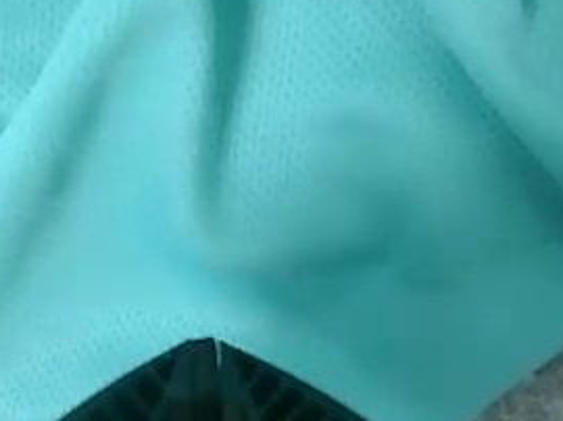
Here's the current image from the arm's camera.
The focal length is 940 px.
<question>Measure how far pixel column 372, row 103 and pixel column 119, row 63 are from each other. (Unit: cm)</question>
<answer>3.1</answer>
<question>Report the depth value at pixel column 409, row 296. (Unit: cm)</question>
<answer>12.6</answer>
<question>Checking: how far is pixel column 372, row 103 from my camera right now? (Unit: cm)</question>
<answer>11.7</answer>
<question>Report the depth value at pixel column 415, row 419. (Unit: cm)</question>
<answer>13.2</answer>
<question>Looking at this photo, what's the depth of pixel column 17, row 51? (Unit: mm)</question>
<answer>124</answer>
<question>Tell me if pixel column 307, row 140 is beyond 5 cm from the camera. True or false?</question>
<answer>true</answer>
